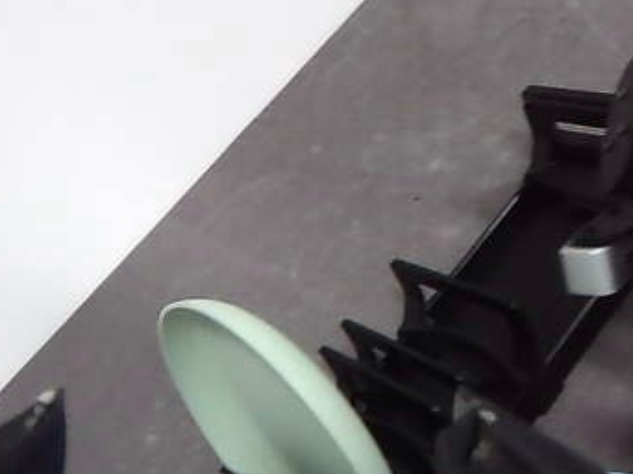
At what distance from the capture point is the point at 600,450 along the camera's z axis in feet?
1.630

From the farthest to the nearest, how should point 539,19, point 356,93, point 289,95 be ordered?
point 289,95 > point 356,93 > point 539,19

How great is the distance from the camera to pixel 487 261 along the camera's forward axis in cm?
62.7

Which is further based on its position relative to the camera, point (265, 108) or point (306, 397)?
point (265, 108)

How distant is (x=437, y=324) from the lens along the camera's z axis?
23.12 inches

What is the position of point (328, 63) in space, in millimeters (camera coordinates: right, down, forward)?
(13, -196, 956)

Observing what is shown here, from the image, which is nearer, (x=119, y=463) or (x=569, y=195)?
(x=569, y=195)

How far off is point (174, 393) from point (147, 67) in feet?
1.144

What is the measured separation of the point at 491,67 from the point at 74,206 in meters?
0.428

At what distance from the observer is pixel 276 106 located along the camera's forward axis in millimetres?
948

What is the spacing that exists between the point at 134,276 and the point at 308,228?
0.204 meters

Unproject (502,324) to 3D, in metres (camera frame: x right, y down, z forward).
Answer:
(0.121, 0.058, 0.558)

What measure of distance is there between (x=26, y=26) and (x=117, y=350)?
31.4cm

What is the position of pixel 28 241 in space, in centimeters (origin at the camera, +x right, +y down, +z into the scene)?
(-28.4, 0.4, 81.4)

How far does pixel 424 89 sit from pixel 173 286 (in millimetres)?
310

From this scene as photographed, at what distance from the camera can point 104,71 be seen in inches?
32.58

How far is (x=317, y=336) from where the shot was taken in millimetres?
671

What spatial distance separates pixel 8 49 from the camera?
764 millimetres

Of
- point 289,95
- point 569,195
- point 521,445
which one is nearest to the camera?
point 521,445

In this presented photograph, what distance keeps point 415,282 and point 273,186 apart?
1.000 ft

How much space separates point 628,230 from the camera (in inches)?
16.95

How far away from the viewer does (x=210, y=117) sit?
3.014ft
